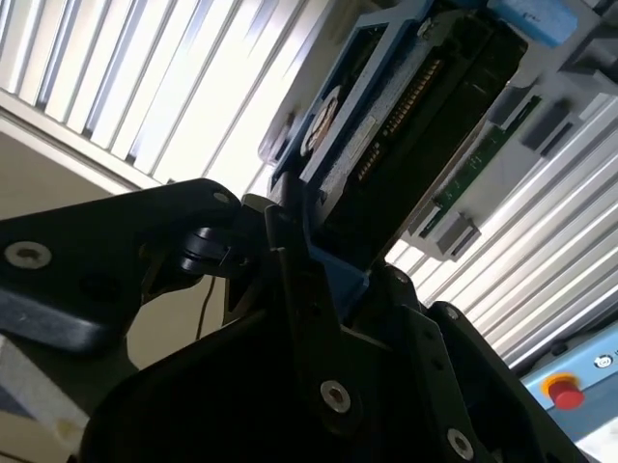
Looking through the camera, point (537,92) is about 11.3 inches away.
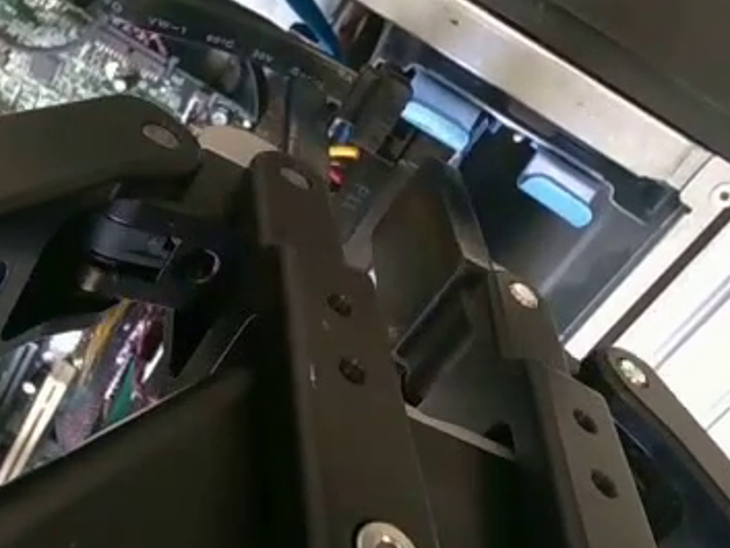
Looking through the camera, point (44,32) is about 12.5 inches away.
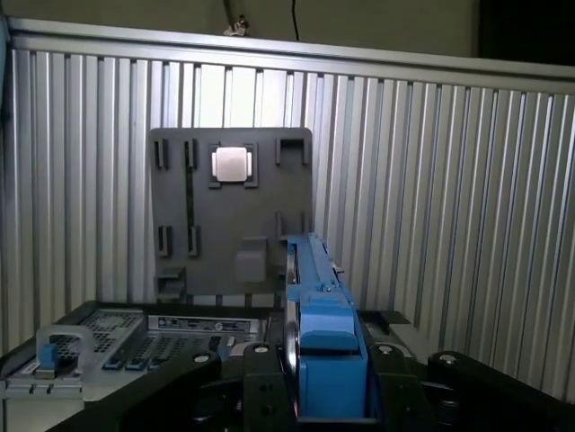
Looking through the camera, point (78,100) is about 17.4 inches away.
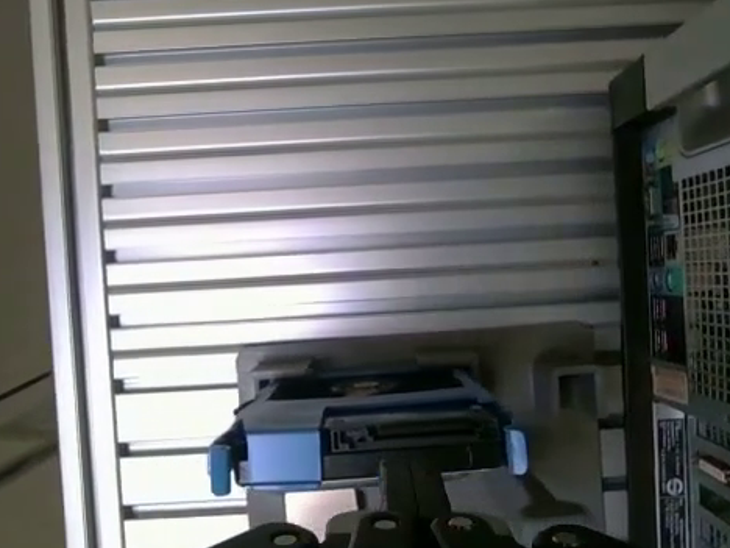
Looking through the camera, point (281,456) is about 8.6 inches away.
